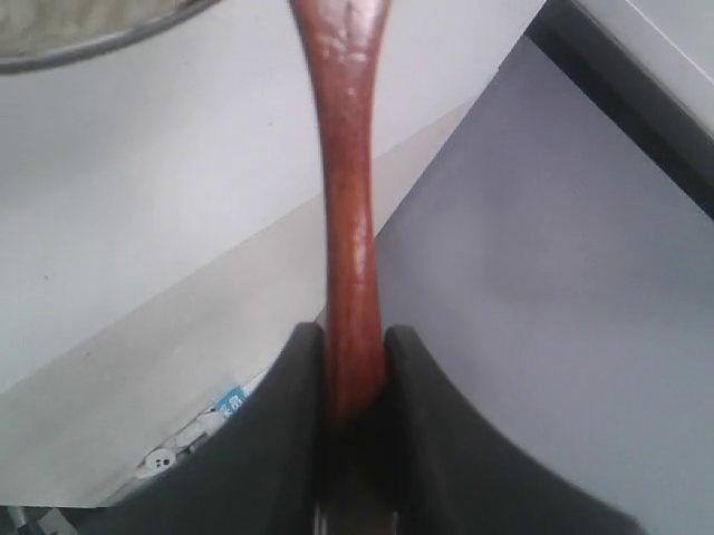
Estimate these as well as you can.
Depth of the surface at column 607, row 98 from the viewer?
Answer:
Around 35.1 inches.
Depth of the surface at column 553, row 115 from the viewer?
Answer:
Around 36.4 inches.
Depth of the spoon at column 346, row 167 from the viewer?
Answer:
Around 3.9 inches.
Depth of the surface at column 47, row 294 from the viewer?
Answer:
Around 11.9 inches.
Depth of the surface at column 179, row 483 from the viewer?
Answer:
Around 2.6 inches.
